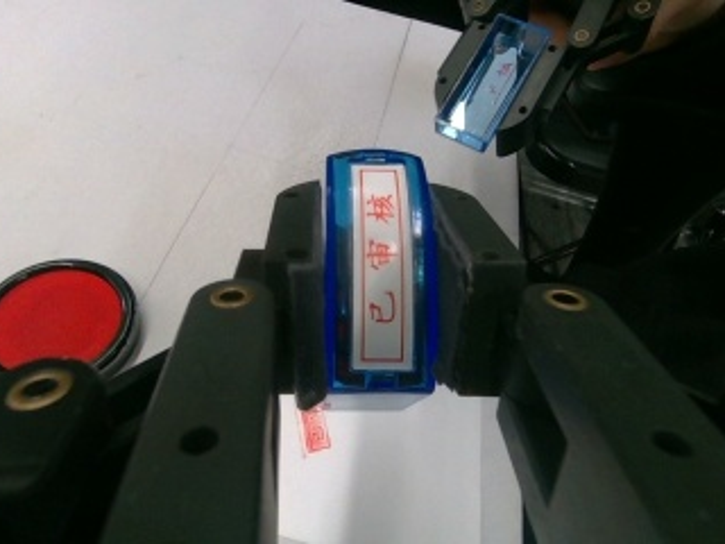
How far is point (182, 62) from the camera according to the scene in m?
0.364

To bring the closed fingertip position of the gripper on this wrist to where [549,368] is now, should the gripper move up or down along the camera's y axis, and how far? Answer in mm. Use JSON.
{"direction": "down", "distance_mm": 18}

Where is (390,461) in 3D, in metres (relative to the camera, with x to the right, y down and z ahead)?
(0.013, 0.085, 0.222)

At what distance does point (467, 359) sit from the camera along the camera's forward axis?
0.092 metres

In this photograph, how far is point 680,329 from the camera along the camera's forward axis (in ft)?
1.062

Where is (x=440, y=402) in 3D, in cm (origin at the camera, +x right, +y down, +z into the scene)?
(3.8, 6.4, 24.5)

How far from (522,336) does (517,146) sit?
0.131m

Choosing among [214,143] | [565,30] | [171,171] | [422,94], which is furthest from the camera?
[422,94]

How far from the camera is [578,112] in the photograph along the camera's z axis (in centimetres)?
88.5

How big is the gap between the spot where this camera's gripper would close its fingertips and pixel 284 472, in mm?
139

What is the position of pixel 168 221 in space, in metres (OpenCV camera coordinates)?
(-0.110, -0.029, 0.274)

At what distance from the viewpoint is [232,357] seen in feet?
0.216

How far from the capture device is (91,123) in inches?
12.07

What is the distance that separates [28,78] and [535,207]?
1206 mm

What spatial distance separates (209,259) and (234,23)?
25.0 cm

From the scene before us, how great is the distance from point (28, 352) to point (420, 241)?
19.0 cm

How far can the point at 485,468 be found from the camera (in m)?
0.230

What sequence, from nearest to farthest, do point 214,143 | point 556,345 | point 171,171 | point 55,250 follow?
point 556,345, point 55,250, point 171,171, point 214,143

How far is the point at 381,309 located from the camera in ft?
0.329

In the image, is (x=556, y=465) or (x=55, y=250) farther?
(x=55, y=250)

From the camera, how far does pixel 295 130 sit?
1.130 ft

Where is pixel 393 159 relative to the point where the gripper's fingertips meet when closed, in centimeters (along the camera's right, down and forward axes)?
(0.8, -2.1, 0.3)

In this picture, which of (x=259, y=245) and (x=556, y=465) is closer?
(x=556, y=465)

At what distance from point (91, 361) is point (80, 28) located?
29.2cm

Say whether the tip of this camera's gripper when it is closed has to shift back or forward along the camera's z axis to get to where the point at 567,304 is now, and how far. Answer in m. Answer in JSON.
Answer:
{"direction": "back", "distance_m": 0.024}

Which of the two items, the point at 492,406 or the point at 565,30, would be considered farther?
the point at 492,406

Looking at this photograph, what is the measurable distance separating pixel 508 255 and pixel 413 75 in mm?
366
